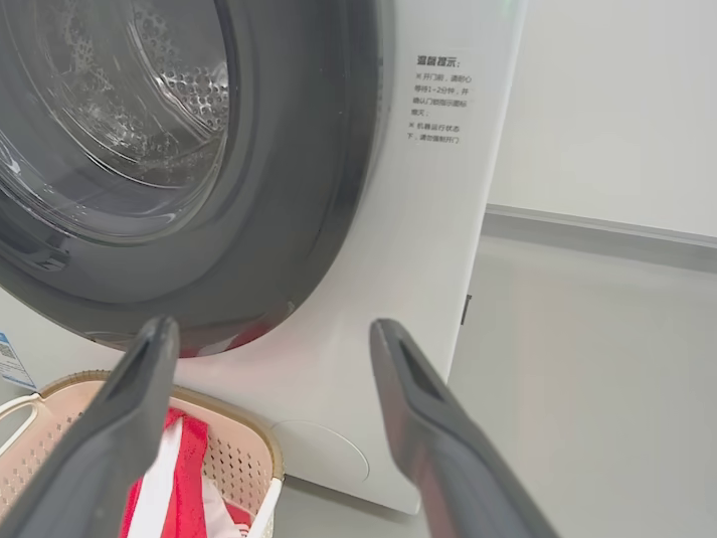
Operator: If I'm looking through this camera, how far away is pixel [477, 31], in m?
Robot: 0.278 metres.
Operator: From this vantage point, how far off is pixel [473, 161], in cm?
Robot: 31.0 centimetres.
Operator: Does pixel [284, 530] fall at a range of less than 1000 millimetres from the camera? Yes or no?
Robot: Yes.
